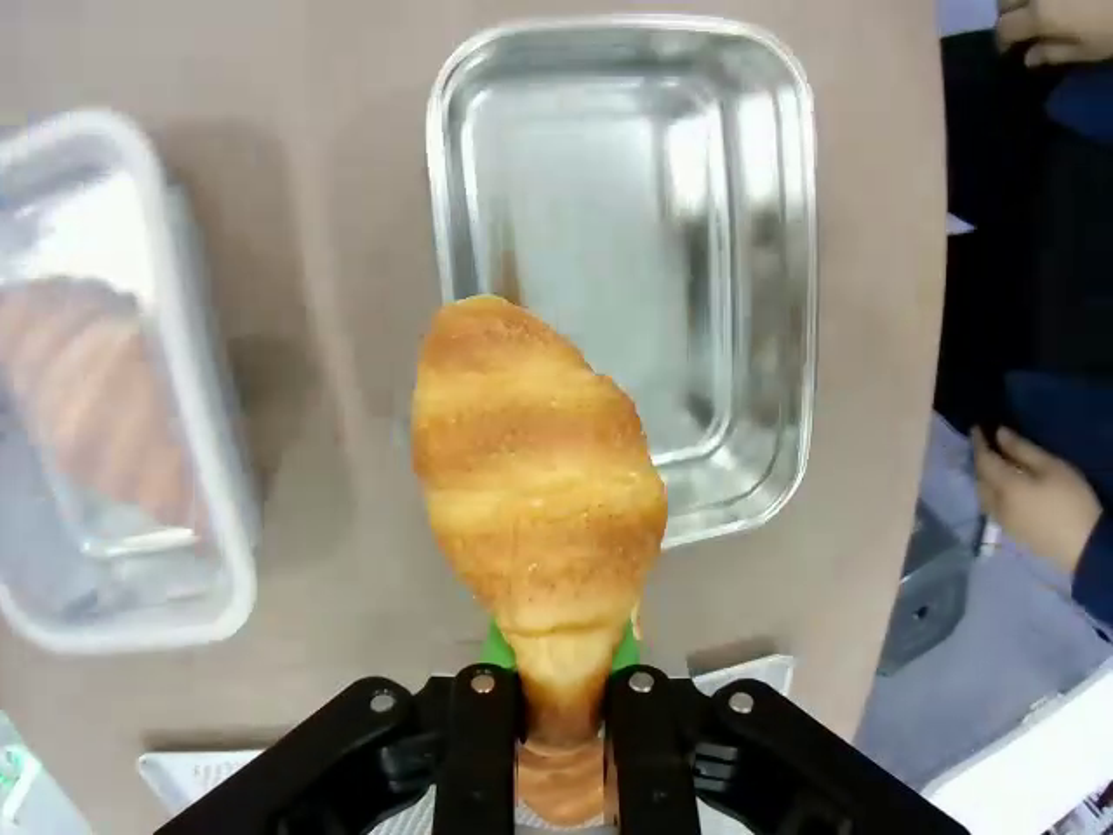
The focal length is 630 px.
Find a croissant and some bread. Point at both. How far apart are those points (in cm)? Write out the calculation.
Croissant: pixel (546, 503), depth ≈ 10.8 cm
Bread: pixel (79, 369), depth ≈ 18.0 cm
Difference in the image plane ≈ 17.4 cm
Depth difference = 18.0 - 10.8 = 7.2 cm
Distance = √(difference in the image plane² + depth difference²) = √(17.4² + 7.2²) = 18.8 cm
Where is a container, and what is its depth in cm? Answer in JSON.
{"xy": [623, 160], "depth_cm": 23.6}
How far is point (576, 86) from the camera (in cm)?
21.7
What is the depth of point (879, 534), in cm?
33.4
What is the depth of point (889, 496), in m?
0.325
